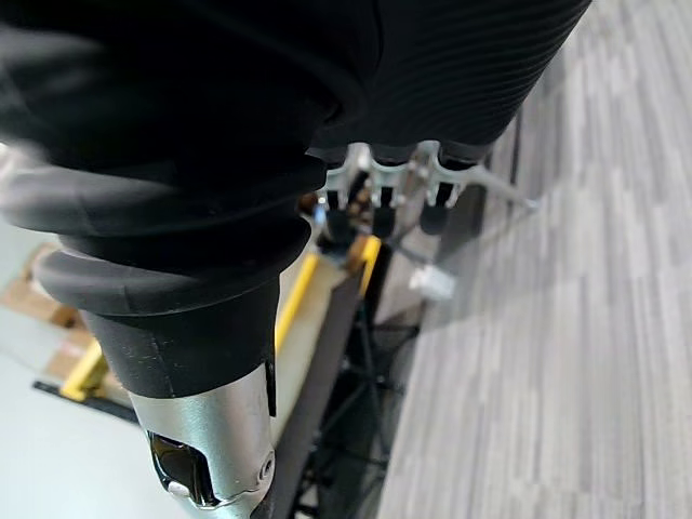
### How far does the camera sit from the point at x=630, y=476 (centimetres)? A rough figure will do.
It's 57 cm away.

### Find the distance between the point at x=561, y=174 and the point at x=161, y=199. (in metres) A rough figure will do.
Somewhere around 1.33 m.

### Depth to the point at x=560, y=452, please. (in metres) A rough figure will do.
I'd say 0.71 m.

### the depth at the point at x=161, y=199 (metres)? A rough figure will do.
Roughly 0.04 m from the viewpoint.

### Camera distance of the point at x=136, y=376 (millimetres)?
62 mm from the camera.

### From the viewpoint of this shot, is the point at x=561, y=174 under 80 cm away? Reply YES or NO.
NO

